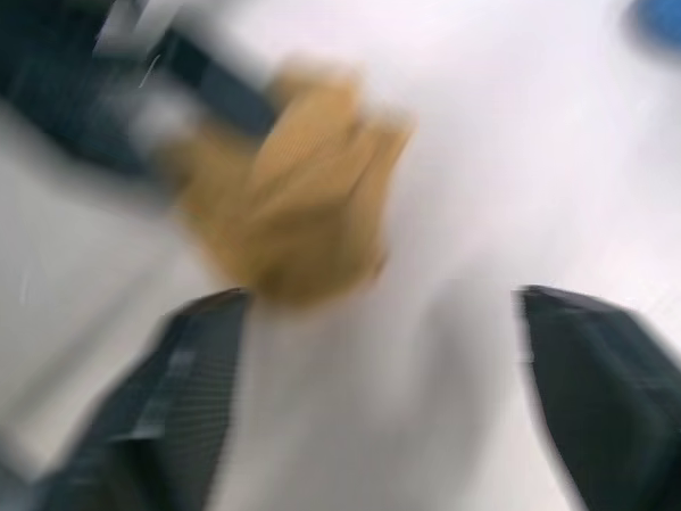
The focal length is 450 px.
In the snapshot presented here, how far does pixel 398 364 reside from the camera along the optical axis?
149 mm

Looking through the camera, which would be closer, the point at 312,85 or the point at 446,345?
the point at 446,345

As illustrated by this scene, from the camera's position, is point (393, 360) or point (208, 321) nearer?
point (208, 321)

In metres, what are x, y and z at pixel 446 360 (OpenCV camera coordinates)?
(0.035, 0.035, 0.149)

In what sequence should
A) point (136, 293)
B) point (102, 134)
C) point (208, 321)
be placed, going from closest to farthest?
point (208, 321) < point (102, 134) < point (136, 293)

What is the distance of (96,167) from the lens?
12.0 cm

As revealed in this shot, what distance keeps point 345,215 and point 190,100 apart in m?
0.078

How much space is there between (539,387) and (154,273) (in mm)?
134

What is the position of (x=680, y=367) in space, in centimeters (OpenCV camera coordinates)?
(4.9, 1.6, 6.4)

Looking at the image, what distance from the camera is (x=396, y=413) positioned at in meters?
0.141

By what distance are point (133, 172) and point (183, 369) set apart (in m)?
0.076

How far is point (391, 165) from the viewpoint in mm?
194

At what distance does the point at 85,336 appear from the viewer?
0.154 m

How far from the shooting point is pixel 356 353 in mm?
150

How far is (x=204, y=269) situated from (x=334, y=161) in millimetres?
69

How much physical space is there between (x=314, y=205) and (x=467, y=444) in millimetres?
100

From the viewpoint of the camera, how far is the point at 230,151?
185 millimetres

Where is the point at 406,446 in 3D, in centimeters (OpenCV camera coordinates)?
(2.0, 5.8, 13.6)

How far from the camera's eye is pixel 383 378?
0.479 feet

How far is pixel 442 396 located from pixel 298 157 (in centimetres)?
10.7

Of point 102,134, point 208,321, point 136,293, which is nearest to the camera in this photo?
point 208,321

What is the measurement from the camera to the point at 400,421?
0.140 m

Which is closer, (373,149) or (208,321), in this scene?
(208,321)
